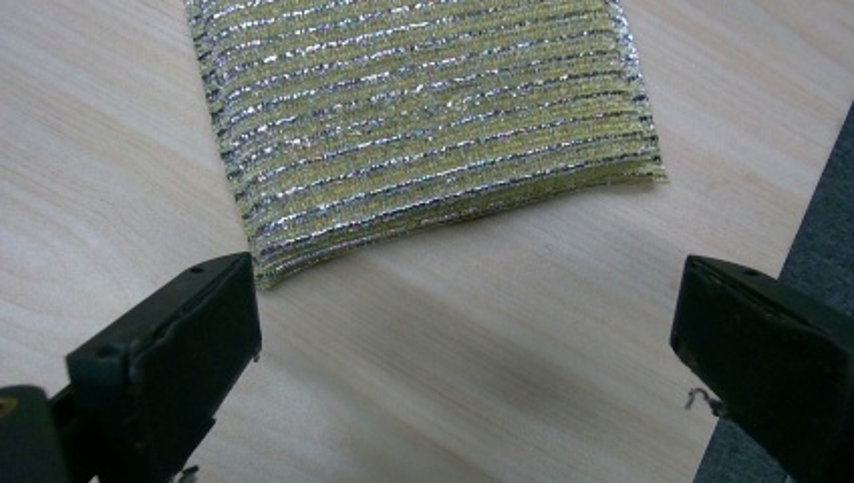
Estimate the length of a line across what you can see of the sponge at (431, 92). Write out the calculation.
Actual size ≈ 13.6 cm
Edges: (219, 146), (633, 41)
Apparent size = √((633 - 219)² + (146 - 41)²) = 427 px
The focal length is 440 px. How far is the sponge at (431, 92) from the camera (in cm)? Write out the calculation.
Distance from the camera = focal length × actual size / apparent size = 440 × 13.6 / 427 = 14.0 cm
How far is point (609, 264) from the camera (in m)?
0.132
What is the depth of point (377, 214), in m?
0.126
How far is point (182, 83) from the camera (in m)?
0.137
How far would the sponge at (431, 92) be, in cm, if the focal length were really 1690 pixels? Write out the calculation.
Distance from the camera = focal length × actual size / apparent size = 1690 × 13.6 / 427 = 53.8 cm
